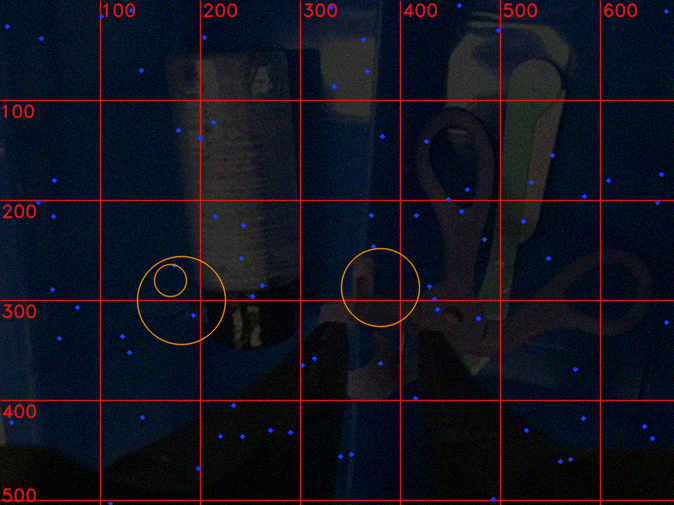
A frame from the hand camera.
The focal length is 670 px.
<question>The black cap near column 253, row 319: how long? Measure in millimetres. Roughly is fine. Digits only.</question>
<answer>27</answer>
